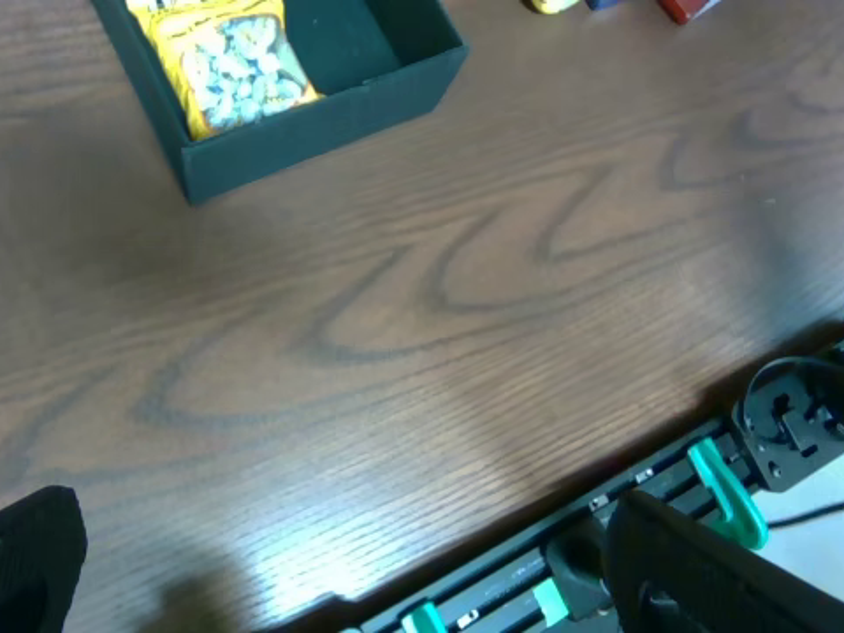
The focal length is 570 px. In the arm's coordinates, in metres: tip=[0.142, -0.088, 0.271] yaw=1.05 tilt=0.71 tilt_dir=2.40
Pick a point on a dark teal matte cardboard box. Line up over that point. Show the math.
Dark teal matte cardboard box: at (380, 50)
Going straight down, the gripper lands at: (254, 470)
Offset right in the image ≈ 0.082 m
Offset up in the image ≈ 0.321 m
Image right, in the arm's axes = (cos(yaw), sin(yaw)) = (cos(1.05), sin(1.05)) = (0.498, 0.867)
Image up, in the arm's axes = (-sin(yaw), cos(yaw)) = (-0.867, 0.498)
Move = offset right × image right + offset up × image up = 0.082 × (0.498, 0.867) + 0.321 × (-0.867, 0.498) = (-0.237, 0.231) m
Target = tip + move = (0.142, -0.088) + (-0.237, 0.231) = (-0.095, 0.143) m
Distance to move = √((-0.237)² + 0.231²) = 0.331 m
Lined up before the move (within 0.02 m)? 0.331 ≥ 0.02, so no
